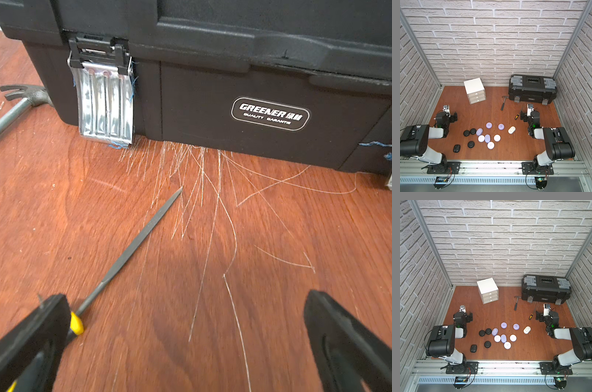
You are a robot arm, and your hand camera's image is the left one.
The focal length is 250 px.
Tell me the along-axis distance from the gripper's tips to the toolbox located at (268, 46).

roughly 10.6cm

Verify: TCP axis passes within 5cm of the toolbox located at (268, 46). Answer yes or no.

no

